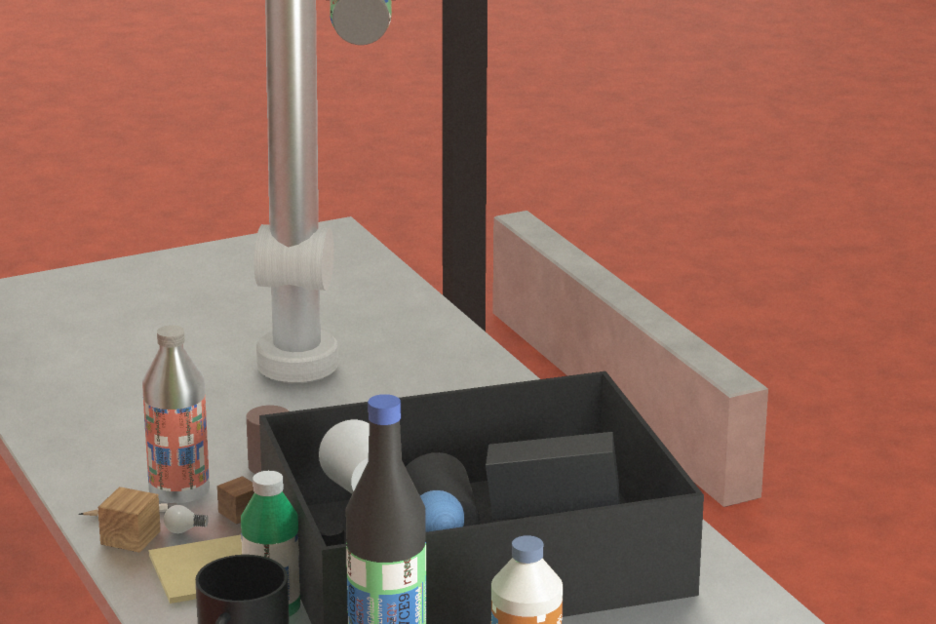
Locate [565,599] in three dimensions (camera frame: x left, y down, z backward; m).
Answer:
(-0.100, 0.294, -2.364)

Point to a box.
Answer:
[552,475]

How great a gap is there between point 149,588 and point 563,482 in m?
0.45

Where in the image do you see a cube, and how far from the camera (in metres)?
(129, 519), 2.472 metres

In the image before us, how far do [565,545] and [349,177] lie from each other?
116.45 inches

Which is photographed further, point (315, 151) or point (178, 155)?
point (178, 155)

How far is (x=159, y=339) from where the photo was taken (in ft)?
8.29

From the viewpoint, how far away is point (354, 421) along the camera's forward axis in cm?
244.5

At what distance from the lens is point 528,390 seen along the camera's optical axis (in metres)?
2.60

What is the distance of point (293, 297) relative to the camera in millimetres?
2830

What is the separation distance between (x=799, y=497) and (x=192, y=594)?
171.0cm

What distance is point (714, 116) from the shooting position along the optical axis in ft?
18.38

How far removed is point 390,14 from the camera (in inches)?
124.24

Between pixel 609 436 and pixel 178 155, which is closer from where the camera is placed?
pixel 609 436

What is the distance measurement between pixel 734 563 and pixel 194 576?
22.60 inches

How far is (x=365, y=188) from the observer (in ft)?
16.94

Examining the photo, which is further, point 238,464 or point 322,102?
point 322,102

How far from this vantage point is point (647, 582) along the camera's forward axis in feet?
7.83

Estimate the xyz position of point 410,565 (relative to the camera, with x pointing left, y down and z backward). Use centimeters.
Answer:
(5.4, 24.0, -218.9)
